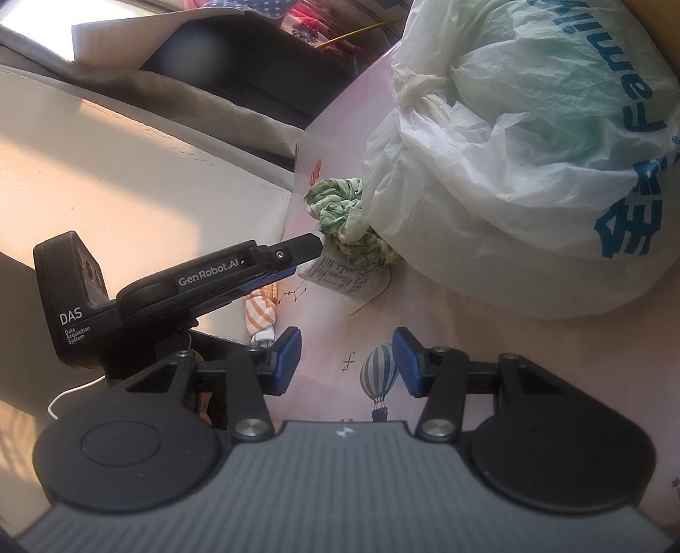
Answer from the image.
Q: What's the camera's distance to the spot at 90,324, in cm? Return JSON.
A: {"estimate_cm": 11.8}
Q: how far behind the spot at 400,211, depth-wise, is the green cloth located at 340,212, in cm? Return JSON.
A: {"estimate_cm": 7.9}
Q: Find the depth of the roll located at 340,274. Answer in cm. Return JSON.
A: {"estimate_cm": 25.1}
Q: Would you say the spot at 129,306 sits under 20 centimetres away from the camera? Return JSON.
A: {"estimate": true}
Q: What's the distance from my viewpoint to the spot at 604,208, in cm? Return JSON.
A: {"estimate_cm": 8.1}
Q: For the spot at 167,26 and the spot at 426,108, how much farther from the camera is the first, in cm? Return JSON.
A: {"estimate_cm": 25.2}
